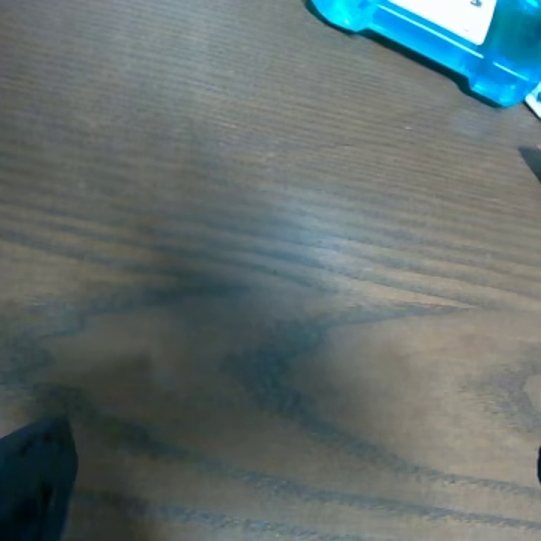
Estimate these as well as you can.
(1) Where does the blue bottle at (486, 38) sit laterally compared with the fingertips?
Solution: About 9.4 centimeters to the right, I think.
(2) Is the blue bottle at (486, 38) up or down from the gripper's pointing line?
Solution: Move the gripper up.
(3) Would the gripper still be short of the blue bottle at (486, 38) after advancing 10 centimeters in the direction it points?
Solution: yes
